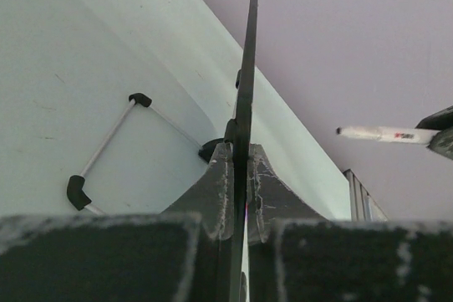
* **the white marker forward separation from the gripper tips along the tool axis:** 2in.
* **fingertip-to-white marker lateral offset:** Right: 4in.
